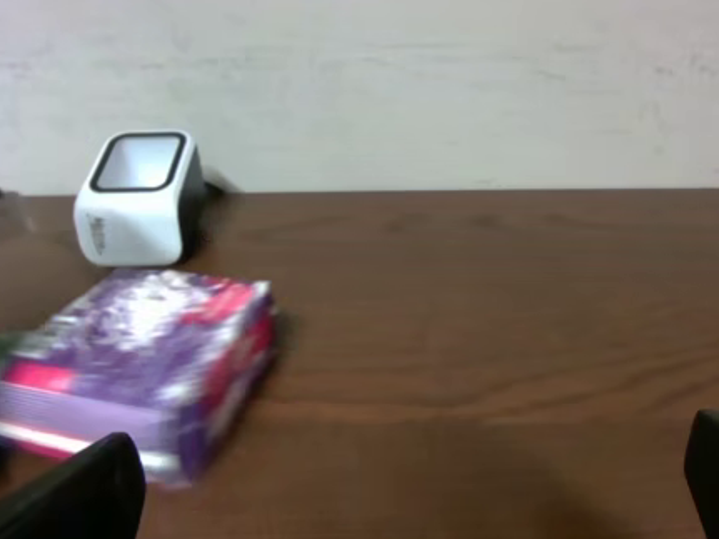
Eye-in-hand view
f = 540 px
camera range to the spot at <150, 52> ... 21.6 in.
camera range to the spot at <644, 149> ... 22.0 in.
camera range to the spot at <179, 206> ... 18.5 in.
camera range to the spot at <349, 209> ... 22.4 in.
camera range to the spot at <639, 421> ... 11.9 in.
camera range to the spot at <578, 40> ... 20.2 in.
